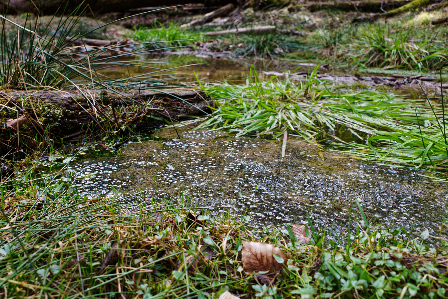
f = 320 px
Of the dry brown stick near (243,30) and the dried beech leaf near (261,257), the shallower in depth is the dried beech leaf.
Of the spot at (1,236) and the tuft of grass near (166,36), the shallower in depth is the spot at (1,236).
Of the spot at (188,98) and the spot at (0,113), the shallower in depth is the spot at (0,113).
